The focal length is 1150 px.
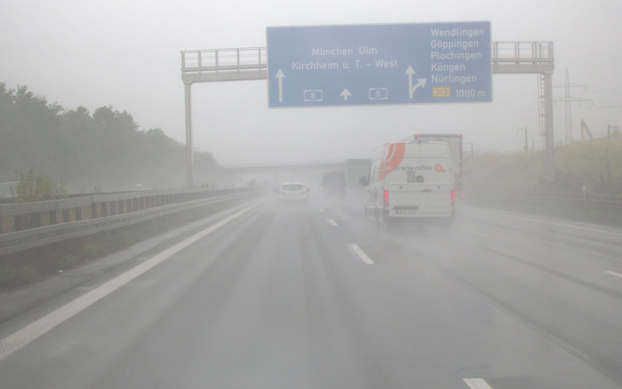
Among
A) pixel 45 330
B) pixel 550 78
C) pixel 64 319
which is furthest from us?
pixel 550 78

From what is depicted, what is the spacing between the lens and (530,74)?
6613 cm

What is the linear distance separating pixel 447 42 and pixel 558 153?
8.98 metres

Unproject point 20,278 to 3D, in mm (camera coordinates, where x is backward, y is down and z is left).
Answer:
(-16097, 1165, 4056)

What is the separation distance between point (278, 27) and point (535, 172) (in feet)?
55.6

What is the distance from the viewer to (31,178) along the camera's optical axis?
66.3ft

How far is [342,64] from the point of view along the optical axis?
66.6 meters

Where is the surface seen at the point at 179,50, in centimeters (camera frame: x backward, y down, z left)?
(-6605, -822, 754)

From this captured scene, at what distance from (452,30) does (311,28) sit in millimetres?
8119

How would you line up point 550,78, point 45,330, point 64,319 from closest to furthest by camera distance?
point 45,330, point 64,319, point 550,78

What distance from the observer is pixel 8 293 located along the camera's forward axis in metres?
15.2

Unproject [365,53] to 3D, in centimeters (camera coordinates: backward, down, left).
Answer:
(-6652, -809, -314)

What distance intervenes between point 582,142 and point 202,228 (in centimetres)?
2227

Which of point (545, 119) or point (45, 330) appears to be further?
point (545, 119)

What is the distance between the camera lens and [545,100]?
66046 mm

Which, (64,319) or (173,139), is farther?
(173,139)

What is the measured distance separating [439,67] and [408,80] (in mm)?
1911

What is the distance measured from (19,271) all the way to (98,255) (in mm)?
5423

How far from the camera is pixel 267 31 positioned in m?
66.4

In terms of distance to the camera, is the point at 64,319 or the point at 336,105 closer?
the point at 64,319

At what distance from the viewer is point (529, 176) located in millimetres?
66371

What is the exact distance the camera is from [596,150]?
6597 cm

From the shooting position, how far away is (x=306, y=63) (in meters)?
66.6
